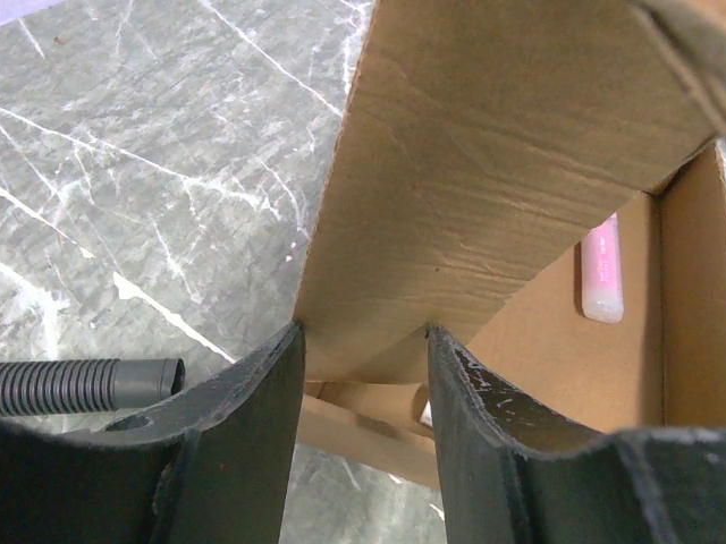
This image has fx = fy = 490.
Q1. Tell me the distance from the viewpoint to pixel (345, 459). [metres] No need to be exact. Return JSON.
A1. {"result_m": 0.23}

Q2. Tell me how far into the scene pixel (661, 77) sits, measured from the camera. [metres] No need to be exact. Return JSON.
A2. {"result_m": 0.07}

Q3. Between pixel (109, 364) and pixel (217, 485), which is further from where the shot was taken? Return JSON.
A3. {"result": "pixel (109, 364)"}

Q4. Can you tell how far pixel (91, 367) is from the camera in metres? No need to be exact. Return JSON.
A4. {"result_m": 0.23}

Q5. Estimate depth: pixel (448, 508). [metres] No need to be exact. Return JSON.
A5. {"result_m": 0.11}

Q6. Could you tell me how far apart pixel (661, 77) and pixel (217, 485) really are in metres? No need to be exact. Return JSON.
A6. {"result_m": 0.09}

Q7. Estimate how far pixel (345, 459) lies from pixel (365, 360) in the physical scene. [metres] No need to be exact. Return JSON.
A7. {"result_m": 0.08}

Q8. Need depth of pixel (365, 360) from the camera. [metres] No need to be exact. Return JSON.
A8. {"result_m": 0.17}

